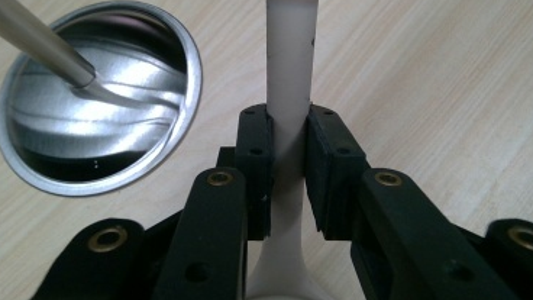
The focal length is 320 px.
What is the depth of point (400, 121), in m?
0.190
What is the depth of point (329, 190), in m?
0.082
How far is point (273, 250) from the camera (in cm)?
11.8
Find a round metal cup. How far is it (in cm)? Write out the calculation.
Pixel: (80, 142)
Edges: (21, 178), (177, 22)
Span in pixels = √((177 − 21)² + (178 − 22)²) = 221 px
Physical span ≈ 14.4 cm
Distance = focal length × physical span ÷ span in pixels = 320 × 14.4 ÷ 221 = 20.9 cm
